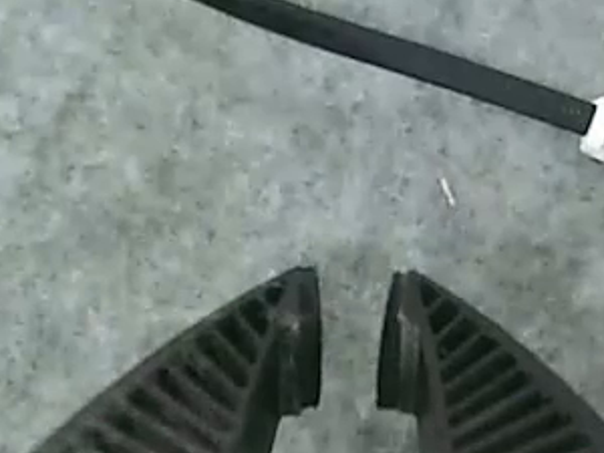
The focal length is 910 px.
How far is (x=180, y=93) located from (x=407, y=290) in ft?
0.152

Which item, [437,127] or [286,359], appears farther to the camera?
[437,127]

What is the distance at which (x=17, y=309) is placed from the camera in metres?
0.138

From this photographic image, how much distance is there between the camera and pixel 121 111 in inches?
5.45

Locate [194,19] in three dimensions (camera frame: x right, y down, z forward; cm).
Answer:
(-1.6, -3.2, 13.9)

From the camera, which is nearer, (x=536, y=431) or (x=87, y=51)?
(x=536, y=431)

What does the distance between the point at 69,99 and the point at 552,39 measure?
0.075 m

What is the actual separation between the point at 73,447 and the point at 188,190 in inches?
2.06

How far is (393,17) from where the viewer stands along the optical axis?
14.0 cm

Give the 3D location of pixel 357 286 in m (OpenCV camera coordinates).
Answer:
(0.008, 0.009, 0.140)

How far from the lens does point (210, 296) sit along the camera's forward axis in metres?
0.139

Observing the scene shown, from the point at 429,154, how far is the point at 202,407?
5.7 cm

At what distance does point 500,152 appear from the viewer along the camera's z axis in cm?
14.0

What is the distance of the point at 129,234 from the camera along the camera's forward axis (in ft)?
0.455

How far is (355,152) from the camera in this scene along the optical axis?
14.0 cm

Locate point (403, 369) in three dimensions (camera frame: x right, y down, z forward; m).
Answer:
(0.013, 0.018, 0.115)

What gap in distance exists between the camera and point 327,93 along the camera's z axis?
0.139 metres

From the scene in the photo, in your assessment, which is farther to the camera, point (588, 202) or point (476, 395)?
point (588, 202)

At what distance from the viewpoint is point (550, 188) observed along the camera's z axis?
140 millimetres

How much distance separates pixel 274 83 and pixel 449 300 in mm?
44
